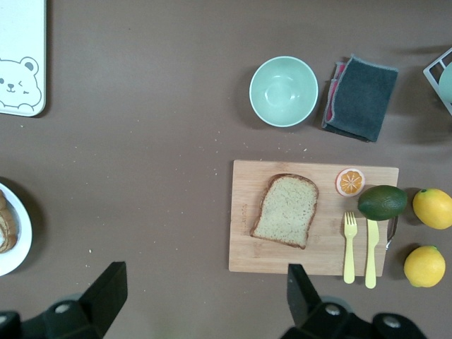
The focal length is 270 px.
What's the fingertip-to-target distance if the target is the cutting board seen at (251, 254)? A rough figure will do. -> ~43 centimeters
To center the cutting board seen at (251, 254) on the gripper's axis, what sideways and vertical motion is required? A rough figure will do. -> Right: 6 centimeters / down: 16 centimeters
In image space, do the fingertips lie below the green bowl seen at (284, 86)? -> Yes
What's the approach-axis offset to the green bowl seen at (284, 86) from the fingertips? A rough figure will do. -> ~37 centimeters
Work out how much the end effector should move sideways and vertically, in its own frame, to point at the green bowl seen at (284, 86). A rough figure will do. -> Right: 12 centimeters / up: 18 centimeters
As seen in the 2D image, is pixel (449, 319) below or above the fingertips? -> Below
